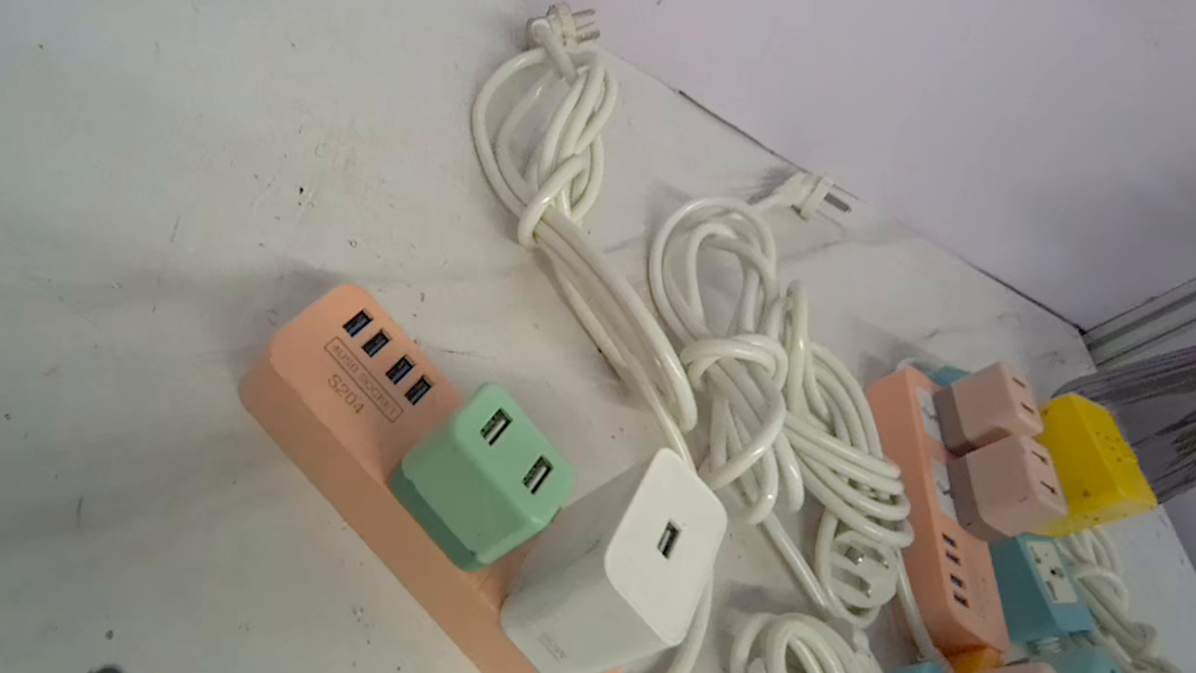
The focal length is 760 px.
Operator: If the peach power strip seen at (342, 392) were pushed directly toward the centre of the photo, which way would it move in the image, right or left?
Robot: right
Operator: To move the peach power strip farther from the frame's centre, would a right or left pan of the camera help?
Robot: right
